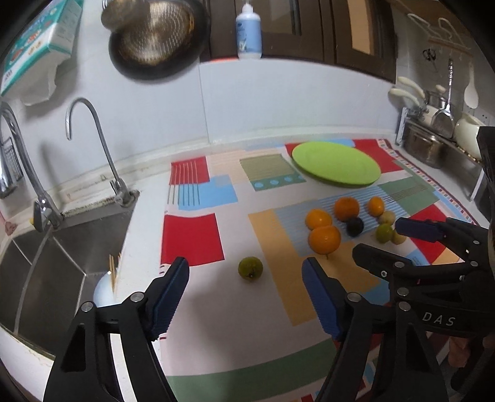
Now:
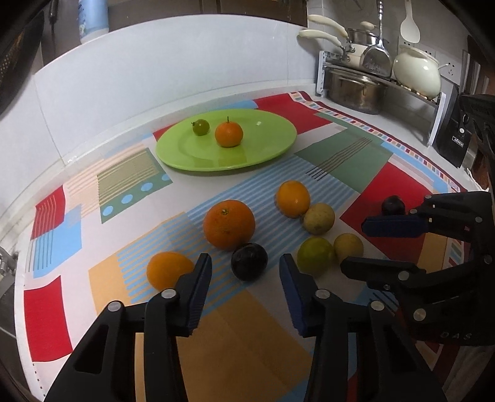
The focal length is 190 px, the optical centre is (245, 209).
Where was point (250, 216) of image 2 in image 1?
[358, 206]
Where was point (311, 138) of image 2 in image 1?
[388, 178]
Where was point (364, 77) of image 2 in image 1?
[432, 136]
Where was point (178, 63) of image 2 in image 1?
[309, 99]
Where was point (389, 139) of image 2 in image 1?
[440, 190]
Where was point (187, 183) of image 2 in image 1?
[316, 184]
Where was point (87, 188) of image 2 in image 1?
[231, 166]
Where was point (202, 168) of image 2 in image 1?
[328, 178]
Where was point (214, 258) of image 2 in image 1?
[335, 223]
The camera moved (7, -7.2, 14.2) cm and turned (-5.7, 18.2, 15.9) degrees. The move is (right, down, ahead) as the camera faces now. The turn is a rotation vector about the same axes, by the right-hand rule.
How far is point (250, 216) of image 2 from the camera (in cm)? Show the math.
In image 1: (358, 206)
Lens distortion: too large to triangulate
Depth by eye ≈ 14.6 cm
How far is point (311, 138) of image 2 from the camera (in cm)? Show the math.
In image 1: (388, 178)
Lens distortion: too large to triangulate
Depth by eye ≈ 28.5 cm
